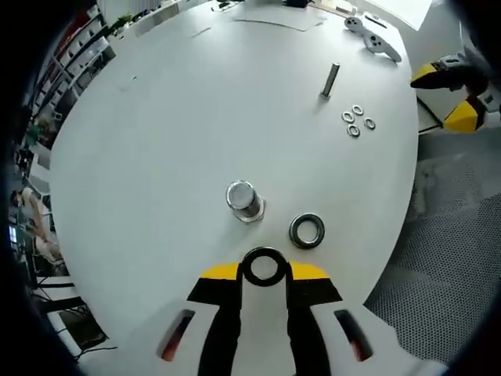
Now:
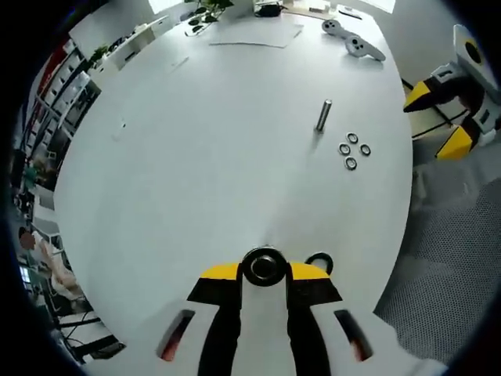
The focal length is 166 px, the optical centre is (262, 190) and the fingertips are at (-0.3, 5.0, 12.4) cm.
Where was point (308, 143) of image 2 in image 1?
[311, 105]
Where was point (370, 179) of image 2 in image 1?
[373, 152]
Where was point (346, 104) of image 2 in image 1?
[355, 84]
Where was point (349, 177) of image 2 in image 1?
[351, 144]
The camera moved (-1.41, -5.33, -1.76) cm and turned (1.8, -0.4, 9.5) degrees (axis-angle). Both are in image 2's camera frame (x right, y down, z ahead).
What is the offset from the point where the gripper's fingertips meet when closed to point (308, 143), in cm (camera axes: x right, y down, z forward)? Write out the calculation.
Same point in image 1: (311, 105)
Lens distortion: too large to triangulate
Estimated depth ~ 21.7 cm
Right of the camera ~ 6.4 cm
Down from the camera ~ -6.4 cm
Offset = (right, down, depth) - fingertips = (6.4, -6.4, 21.7) - (-0.3, 5.0, 12.4) = (6.7, -11.4, 9.3) cm
Between the fingers? no
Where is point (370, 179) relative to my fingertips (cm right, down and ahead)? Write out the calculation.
Same point in image 1: (373, 152)
Lens distortion: too large to triangulate
Estimated depth ~ 19.6 cm
Right of the camera ~ 15.2 cm
Down from the camera ~ -1.5 cm
Offset = (right, down, depth) - fingertips = (15.2, -1.5, 19.6) - (-0.3, 5.0, 12.4) = (15.5, -6.5, 7.2) cm
Between the fingers? no
